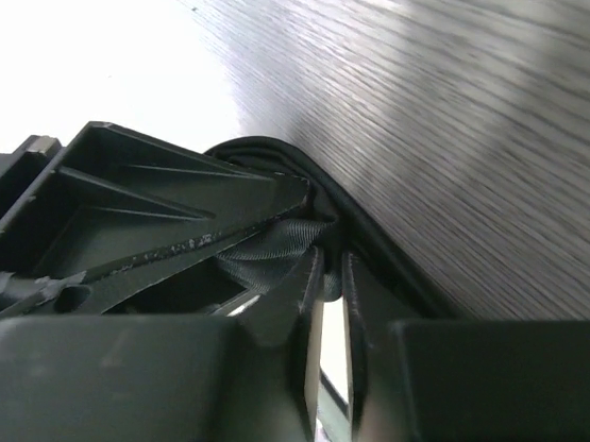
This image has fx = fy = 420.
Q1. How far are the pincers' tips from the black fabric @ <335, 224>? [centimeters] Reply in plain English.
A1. About 1.6 cm.

